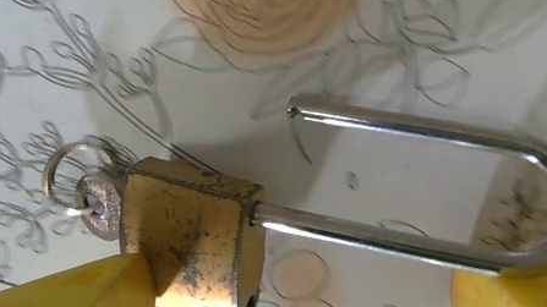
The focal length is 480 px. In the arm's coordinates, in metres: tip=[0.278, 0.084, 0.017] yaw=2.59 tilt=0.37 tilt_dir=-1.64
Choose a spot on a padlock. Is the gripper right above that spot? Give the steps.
Padlock: at (195, 258)
Where the gripper would land: (307, 258)
Error right in the picture ~ -0.020 m
Error up in the picture ~ 0.004 m
Picture right, in the arm's axes = (cos(yaw), sin(yaw)) = (cos(2.59), sin(2.59)) = (-0.852, 0.524)
Picture up, in the arm's axes = (-sin(yaw), cos(yaw)) = (-0.524, -0.852)
Move = error right * picture right + error up * picture up = -0.020 * (-0.852, 0.524) + 0.004 * (-0.524, -0.852) = (0.015, -0.014) m
Goal = tip + move = (0.278, 0.084) + (0.015, -0.014) = (0.293, 0.070) m
Distance to move = sqrt(0.015**2 + (-0.014)**2) = 0.021 m
Lined up (within 0.02 m)? 0.021 >= 0.02, so no
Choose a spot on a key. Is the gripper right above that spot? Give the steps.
Key: at (100, 209)
Where the gripper would land: (307, 258)
Error right in the picture ~ -0.046 m
Error up in the picture ~ 0.008 m
Picture right, in the arm's axes = (cos(yaw), sin(yaw)) = (cos(2.59), sin(2.59)) = (-0.852, 0.524)
Picture up, in the arm's axes = (-sin(yaw), cos(yaw)) = (-0.524, -0.852)
Move = error right * picture right + error up * picture up = -0.046 * (-0.852, 0.524) + 0.008 * (-0.524, -0.852) = (0.035, -0.031) m
Goal = tip + move = (0.278, 0.084) + (0.035, -0.031) = (0.313, 0.053) m
Distance to move = sqrt(0.035**2 + (-0.031)**2) = 0.047 m
Lined up (within 0.02 m)? 0.047 >= 0.02, so no
